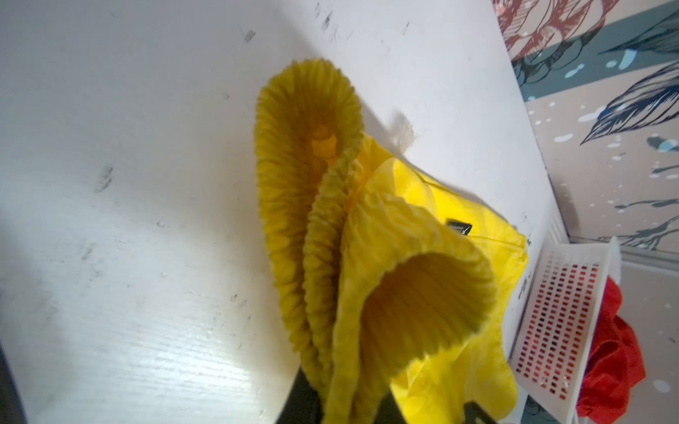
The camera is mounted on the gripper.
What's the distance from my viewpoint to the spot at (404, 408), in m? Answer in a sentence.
From the viewpoint of this photo, the spot at (404, 408) is 0.281 m away.

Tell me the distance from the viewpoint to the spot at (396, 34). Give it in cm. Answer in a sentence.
In this image, the depth of the spot at (396, 34) is roughly 21.3 cm.

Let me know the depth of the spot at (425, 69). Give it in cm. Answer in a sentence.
In camera coordinates, the spot at (425, 69) has a depth of 24.1 cm.

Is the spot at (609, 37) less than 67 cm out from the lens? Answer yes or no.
Yes.

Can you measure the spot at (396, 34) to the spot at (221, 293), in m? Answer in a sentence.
A straight line from the spot at (396, 34) to the spot at (221, 293) would be 0.241 m long.

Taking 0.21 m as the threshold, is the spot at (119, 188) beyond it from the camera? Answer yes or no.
No.

